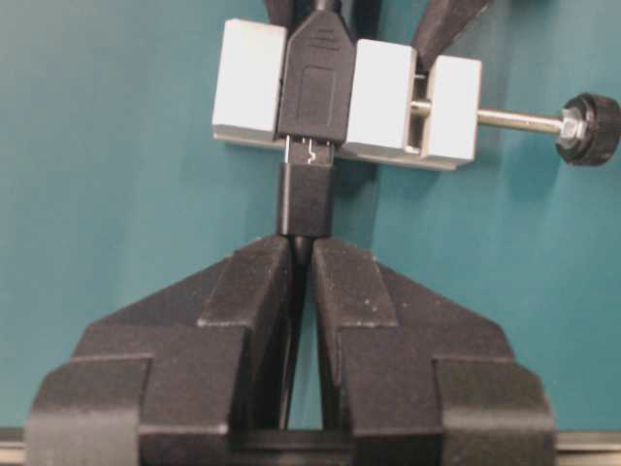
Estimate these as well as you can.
depth of the point at (29, 361):
14.8 cm
depth of the point at (145, 35):
15.1 cm
depth of the point at (35, 151):
14.9 cm
depth of the point at (87, 301):
15.0 cm
depth of the point at (40, 319):
14.9 cm
